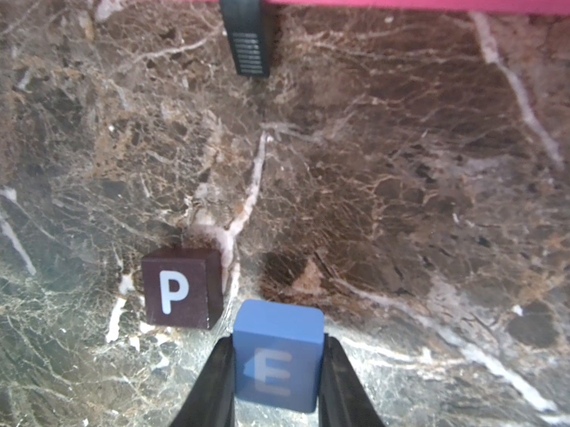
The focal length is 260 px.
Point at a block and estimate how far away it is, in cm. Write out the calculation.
Location: (276, 331)
Edge pixels: (235, 350), (320, 361)
Span in the image = √((320 − 235)² + (361 − 350)²) = 86 px
Actual span ≈ 2.7 cm
Distance from the camera = focal length × actual span / span in the image = 260 × 2.7 / 86 = 8.2 cm
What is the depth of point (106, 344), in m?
0.139
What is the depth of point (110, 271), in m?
0.133
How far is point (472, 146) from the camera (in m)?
0.095
